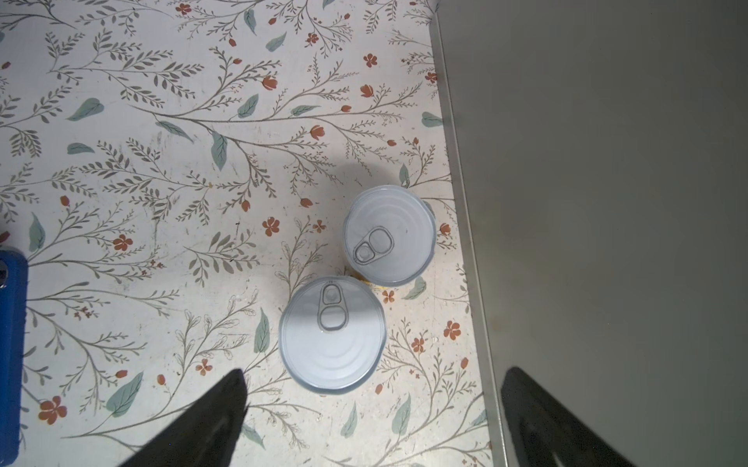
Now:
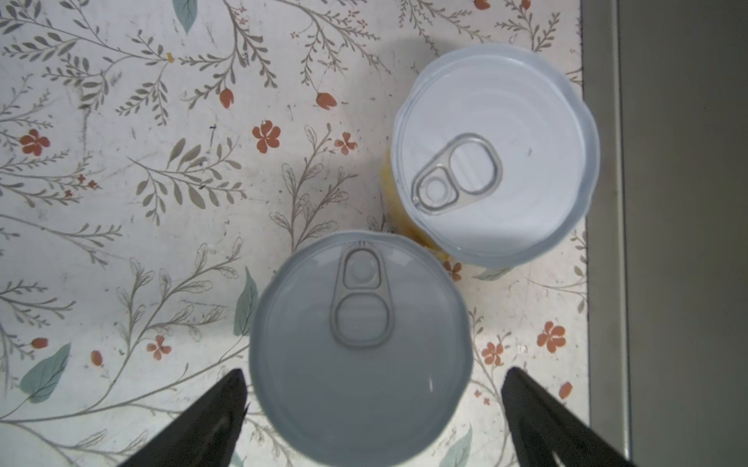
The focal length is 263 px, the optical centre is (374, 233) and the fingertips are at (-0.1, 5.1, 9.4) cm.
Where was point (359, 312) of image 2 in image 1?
[331, 314]
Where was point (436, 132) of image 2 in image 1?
[363, 226]
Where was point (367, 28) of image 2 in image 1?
[327, 160]
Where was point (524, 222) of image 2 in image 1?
[407, 264]
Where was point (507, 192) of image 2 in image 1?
[397, 251]
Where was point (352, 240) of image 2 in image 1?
[326, 281]
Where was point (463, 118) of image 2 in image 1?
[375, 219]
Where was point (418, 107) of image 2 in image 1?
[353, 214]
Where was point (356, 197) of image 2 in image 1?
[327, 257]
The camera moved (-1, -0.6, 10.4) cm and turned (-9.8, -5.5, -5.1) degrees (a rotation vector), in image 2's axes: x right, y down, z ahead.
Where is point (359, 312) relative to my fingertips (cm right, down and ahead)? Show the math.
In image 1: (331, 314)
Lens distortion: small, but non-square pixels can throw off triangulation
Estimated depth ≈ 9.0 cm
Right of the camera ≈ -0.5 cm
Down from the camera ≈ 2.5 cm
Offset = (right, down, depth) - fingertips = (-0.5, 2.5, 9.0) - (-0.1, 5.1, 9.4) = (-0.4, -2.6, -0.4) cm
Would closing now pinch that exact spot? no
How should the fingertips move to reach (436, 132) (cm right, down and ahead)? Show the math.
In image 1: (363, 226)
Lens distortion: small, but non-square pixels can throw off triangulation
Estimated depth ≈ 9.4 cm
Right of the camera ≈ 2.2 cm
Down from the camera ≈ -3.4 cm
Offset = (right, down, depth) - fingertips = (2.2, -3.4, 9.4) - (-0.1, 5.1, 9.4) = (2.3, -8.5, 0.0) cm
Would closing now pinch that exact spot? no
